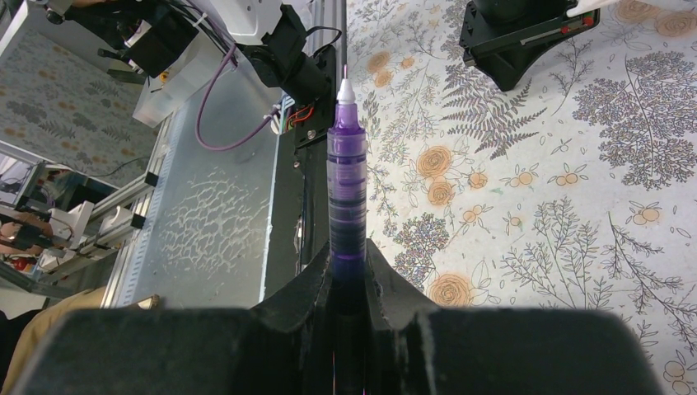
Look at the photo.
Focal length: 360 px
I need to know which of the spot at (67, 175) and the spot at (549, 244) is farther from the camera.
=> The spot at (67, 175).
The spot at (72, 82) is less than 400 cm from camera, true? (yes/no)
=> Yes.
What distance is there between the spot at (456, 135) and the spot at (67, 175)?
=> 336.3 cm.
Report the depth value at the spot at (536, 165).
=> 32.4 cm.
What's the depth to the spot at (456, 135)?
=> 39.1 cm.
